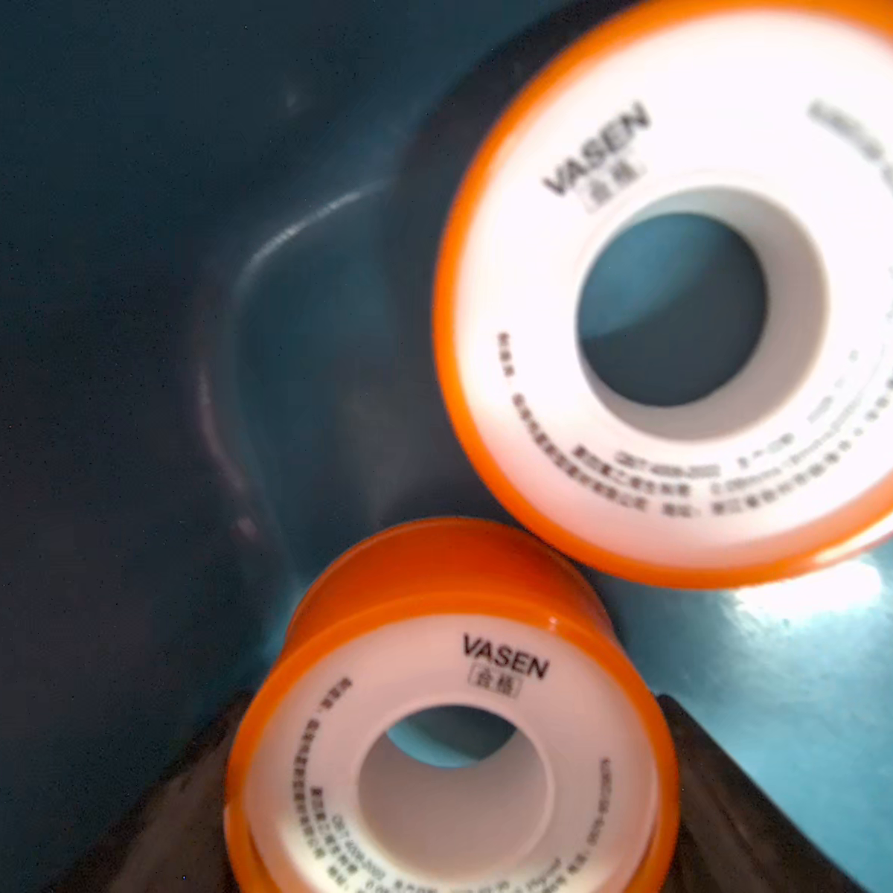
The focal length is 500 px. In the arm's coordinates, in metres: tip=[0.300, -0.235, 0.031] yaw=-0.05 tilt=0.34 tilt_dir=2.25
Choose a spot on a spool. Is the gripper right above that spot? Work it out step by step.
Spool: pixel (352, 798)
Going straight down, the gripper lands at: (455, 721)
Error right in the image ≈ -0.009 m
Error up in the image ≈ 0.008 m (measured in the arm's xy plane; from this camera angle, the point appears below the landing spot)
Image right, in the arm's axes = (cos(yaw), sin(yaw)) = (cos(-0.05), sin(-0.05)) = (0.999, -0.050)
Image up, in the arm's axes = (-sin(yaw), cos(yaw)) = (0.050, 0.999)
Move = error right * image right + error up * image up = -0.009 * (0.999, -0.050) + 0.008 * (0.050, 0.999) = (-0.009, 0.008) m
New position = tip + move = (0.300, -0.235) + (-0.009, 0.008) = (0.291, -0.227) m
Length of the move = sqrt((-0.009)^2 + 0.008^2) = 0.012 m
Lined up (within 0.02 m)? 0.012 < 0.02, so yes
